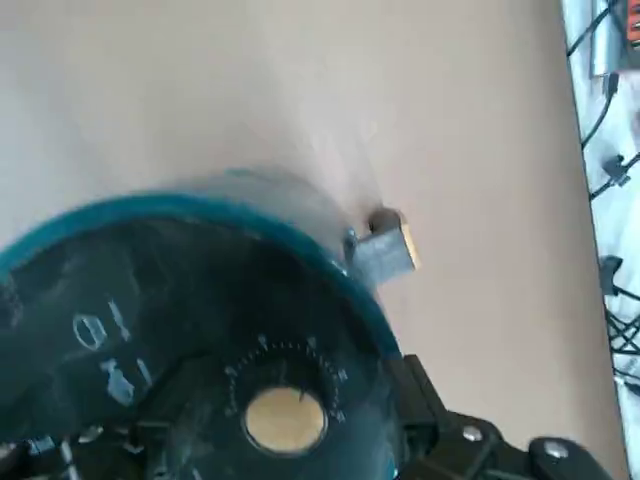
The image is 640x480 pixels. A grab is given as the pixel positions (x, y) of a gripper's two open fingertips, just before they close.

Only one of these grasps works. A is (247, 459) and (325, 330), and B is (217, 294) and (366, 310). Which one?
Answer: A

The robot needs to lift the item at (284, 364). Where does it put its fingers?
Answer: [[208, 386], [351, 402]]

